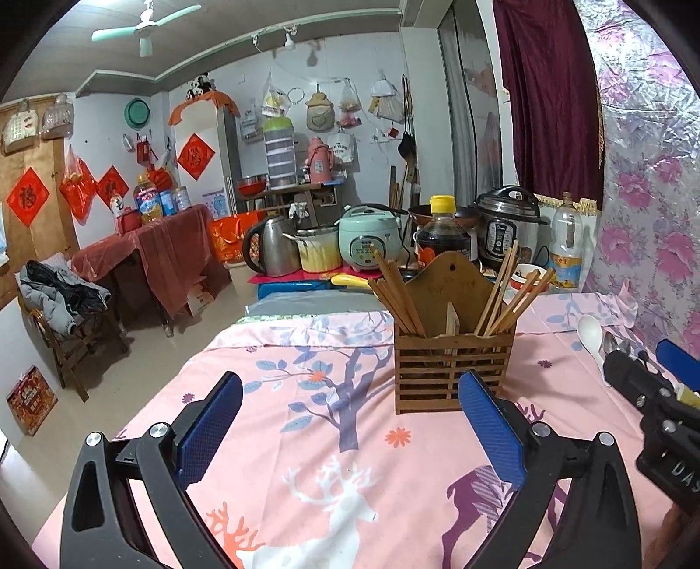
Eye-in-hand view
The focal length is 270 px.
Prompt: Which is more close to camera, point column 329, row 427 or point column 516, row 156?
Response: point column 329, row 427

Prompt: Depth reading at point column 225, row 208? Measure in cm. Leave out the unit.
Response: 207.4

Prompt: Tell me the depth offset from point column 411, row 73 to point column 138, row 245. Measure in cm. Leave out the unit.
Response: -46.2

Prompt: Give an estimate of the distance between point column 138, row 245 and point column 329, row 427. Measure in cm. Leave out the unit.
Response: 147.5

